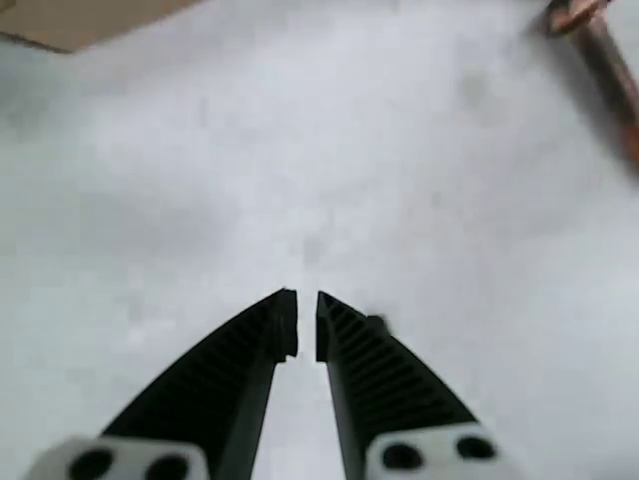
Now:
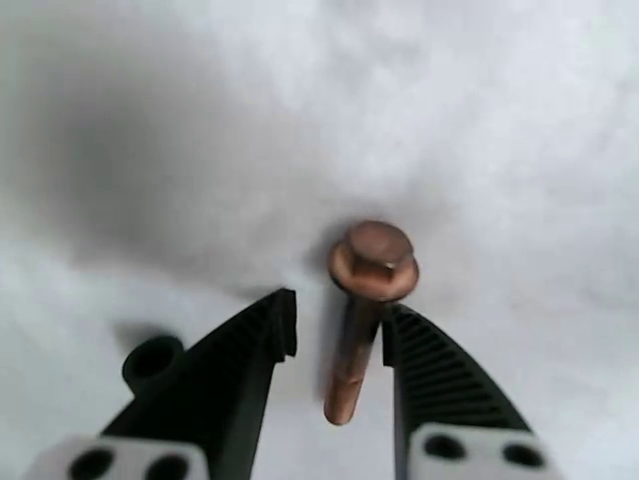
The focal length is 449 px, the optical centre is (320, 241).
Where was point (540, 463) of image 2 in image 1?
on the gripper
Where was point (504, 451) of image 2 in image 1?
on the gripper
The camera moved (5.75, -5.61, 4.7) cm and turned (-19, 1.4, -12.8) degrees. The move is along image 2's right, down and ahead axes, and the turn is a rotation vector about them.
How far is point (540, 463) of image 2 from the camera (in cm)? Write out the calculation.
In image 1: it moves with the camera, so can't triangulate
Depth by eye ≈ 7.2 cm
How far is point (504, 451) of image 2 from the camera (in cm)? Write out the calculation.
In image 1: it moves with the camera, so can't triangulate
Depth by eye ≈ 7.5 cm
